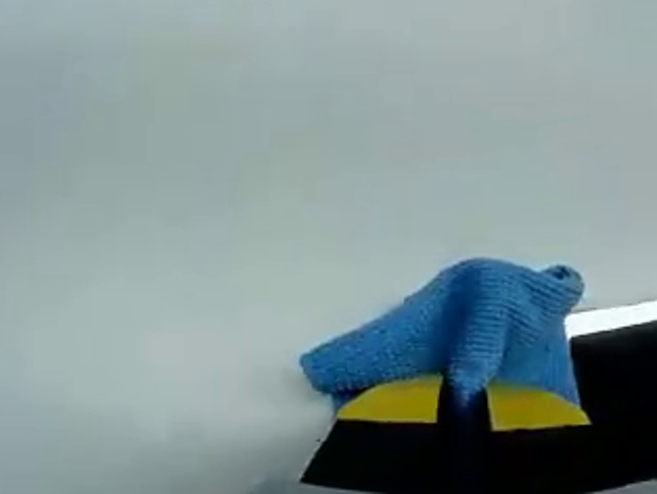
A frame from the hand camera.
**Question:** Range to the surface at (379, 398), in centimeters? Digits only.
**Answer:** 10.7

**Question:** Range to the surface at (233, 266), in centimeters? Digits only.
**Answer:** 15.0

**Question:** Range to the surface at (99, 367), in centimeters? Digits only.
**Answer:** 13.6

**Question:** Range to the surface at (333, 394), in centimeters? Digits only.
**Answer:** 13.3

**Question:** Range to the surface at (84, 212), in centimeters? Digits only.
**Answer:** 15.6

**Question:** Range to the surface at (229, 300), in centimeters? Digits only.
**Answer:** 14.6

